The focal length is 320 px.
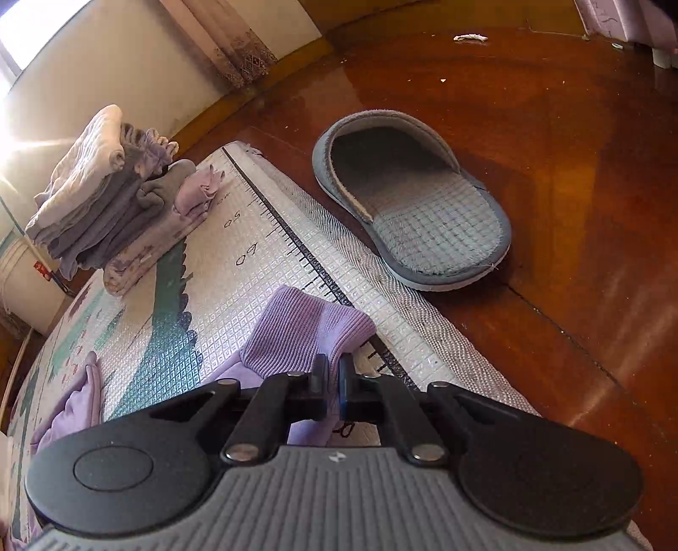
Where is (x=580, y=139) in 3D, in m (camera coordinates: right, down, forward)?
(0.207, -0.119, 0.193)

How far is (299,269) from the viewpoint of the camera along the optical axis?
23.9 centimetres

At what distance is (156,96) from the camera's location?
1082 millimetres

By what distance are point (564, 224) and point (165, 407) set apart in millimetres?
217

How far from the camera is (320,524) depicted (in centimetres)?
3.9

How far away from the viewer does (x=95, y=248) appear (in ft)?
1.335

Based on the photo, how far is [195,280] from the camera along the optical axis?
0.326 meters

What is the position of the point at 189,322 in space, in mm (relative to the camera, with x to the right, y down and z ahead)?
(-144, 44, 276)

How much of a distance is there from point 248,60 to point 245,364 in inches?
52.16

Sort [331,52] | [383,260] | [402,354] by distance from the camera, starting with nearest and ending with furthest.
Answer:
[402,354] → [383,260] → [331,52]

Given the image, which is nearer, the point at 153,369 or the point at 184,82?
the point at 153,369

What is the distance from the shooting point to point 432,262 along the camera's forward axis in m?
0.176

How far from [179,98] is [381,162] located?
4.441ft

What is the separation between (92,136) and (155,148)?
10.7 cm

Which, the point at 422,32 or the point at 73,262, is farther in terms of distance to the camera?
the point at 422,32

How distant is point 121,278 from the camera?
0.438 metres

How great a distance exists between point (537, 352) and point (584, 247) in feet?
0.240

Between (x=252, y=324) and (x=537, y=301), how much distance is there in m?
0.189

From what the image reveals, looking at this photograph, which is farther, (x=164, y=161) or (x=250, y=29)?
(x=250, y=29)

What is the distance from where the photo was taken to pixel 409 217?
21.3cm

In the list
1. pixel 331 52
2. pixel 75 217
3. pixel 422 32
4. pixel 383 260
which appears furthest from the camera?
pixel 331 52

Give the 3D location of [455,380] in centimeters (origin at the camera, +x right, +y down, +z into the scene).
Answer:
(5.2, 4.7, 13.0)

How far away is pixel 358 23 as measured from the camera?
36.58 inches
